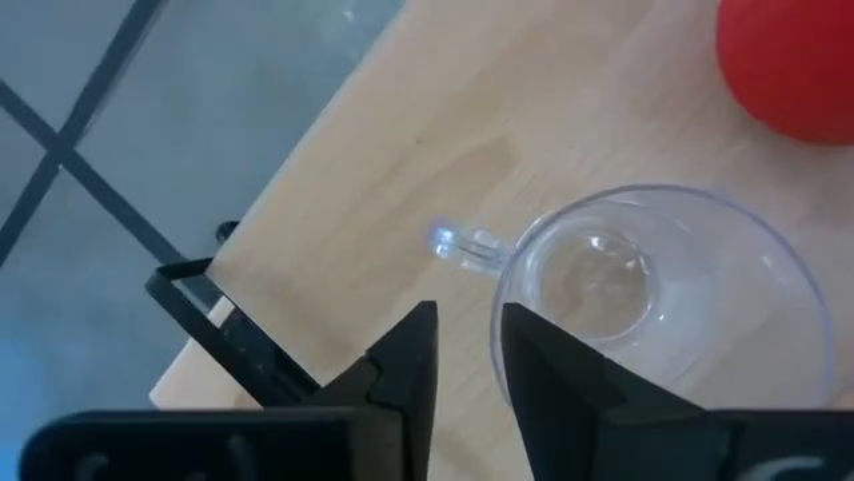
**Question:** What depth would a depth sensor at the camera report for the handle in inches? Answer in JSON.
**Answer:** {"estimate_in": 9.0}

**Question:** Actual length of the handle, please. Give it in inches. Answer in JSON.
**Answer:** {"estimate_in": 1.7}

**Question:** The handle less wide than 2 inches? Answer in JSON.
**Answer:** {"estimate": true}

